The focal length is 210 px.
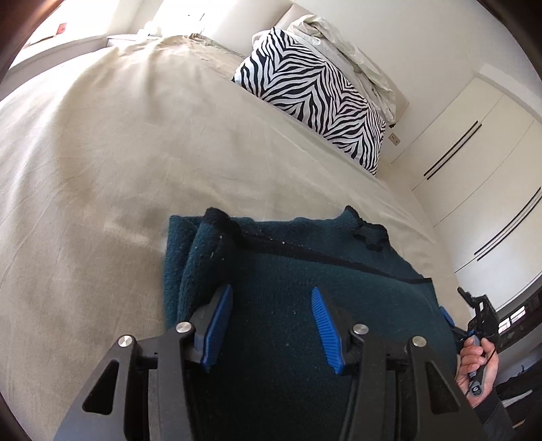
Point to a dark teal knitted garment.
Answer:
(305, 271)

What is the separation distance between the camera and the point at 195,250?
0.108 meters

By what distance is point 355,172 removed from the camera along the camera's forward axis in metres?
0.519

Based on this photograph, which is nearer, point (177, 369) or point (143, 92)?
point (177, 369)

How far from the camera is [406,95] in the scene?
144.6 centimetres

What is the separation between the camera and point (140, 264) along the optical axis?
0.333 feet

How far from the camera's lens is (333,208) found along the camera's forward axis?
0.284 meters

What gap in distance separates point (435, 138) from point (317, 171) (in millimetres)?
2424

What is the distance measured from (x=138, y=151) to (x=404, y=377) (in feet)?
0.747

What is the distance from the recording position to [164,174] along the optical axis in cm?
14.9

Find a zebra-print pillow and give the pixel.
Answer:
[315,92]

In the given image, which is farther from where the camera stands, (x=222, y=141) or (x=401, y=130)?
(x=401, y=130)

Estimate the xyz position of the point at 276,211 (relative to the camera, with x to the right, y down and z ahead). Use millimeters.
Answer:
(6, -22, 205)

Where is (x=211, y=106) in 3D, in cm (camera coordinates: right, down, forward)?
(-9.5, -20.2, 27.6)

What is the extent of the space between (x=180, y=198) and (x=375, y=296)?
0.657ft

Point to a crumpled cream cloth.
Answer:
[352,54]

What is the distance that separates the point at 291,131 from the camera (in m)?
0.407

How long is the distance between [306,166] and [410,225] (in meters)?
0.438

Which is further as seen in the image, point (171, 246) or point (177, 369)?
point (171, 246)

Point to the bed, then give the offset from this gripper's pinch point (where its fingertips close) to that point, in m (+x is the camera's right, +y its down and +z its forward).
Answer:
[102, 163], offset (-0.131, -0.089, -0.016)

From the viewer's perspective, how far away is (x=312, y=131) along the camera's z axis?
548mm
